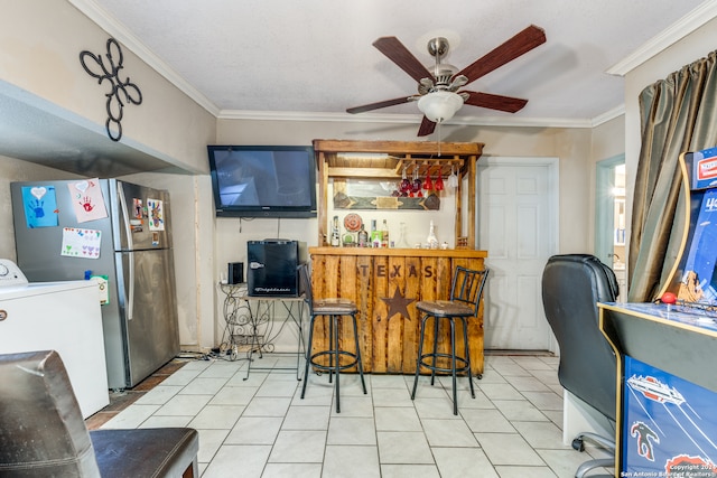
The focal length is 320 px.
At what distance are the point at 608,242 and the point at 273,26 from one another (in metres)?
3.68

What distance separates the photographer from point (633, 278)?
6.70 feet

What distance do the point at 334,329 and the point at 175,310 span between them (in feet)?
5.59

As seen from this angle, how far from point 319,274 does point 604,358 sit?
2.02m

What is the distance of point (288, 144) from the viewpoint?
11.3 feet

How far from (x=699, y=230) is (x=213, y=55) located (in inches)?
119

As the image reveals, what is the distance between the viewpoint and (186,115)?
9.54ft

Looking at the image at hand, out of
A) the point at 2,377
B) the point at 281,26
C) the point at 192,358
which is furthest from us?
the point at 192,358

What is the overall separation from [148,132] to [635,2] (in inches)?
126

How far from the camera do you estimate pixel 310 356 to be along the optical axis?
274 centimetres

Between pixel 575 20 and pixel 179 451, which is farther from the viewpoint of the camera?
pixel 575 20

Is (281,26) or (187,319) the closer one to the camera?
(281,26)

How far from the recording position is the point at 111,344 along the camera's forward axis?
8.38 ft

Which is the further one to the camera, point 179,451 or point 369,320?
point 369,320

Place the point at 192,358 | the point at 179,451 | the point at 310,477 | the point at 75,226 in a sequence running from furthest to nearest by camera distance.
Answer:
the point at 192,358 > the point at 75,226 > the point at 310,477 > the point at 179,451

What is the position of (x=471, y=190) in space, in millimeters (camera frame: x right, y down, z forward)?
(1060, -453, 3041)

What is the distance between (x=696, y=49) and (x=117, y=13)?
135 inches

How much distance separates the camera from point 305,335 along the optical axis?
3.45 meters

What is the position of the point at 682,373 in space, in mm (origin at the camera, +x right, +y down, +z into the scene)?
(1183, 490, 1179)

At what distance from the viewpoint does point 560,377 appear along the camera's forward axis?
1786 millimetres

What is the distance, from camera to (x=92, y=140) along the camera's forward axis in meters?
2.35

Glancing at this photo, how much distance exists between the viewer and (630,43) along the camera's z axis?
2150 mm

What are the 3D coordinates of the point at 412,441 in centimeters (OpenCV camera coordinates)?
(33, 122, 194)
